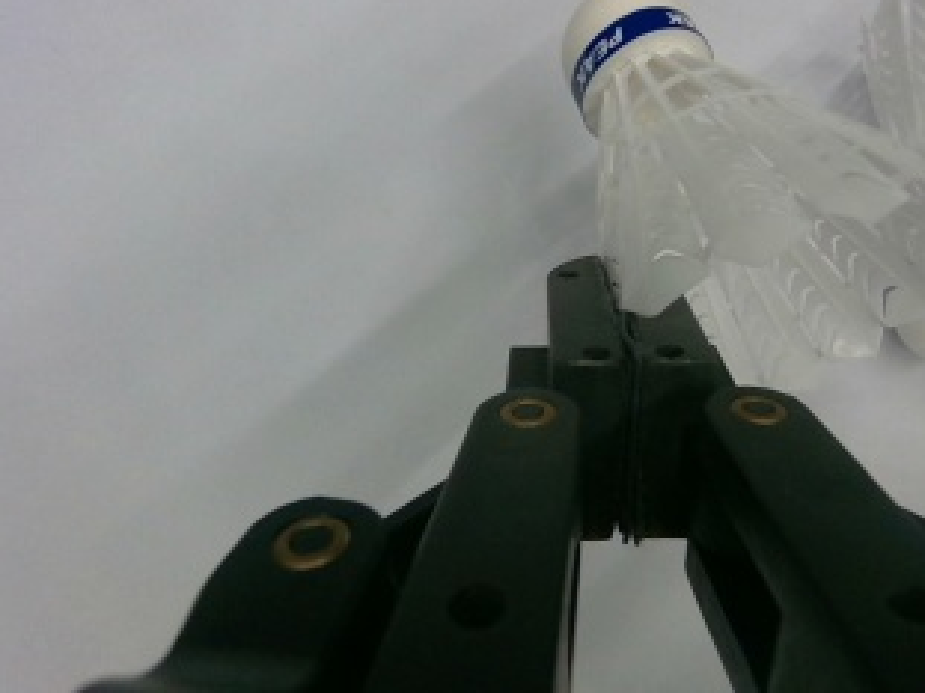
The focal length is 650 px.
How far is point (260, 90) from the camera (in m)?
0.16
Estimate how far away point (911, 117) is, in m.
0.14
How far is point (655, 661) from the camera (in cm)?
14.7
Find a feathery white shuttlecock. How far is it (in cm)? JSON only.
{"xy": [774, 212], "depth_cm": 9.2}
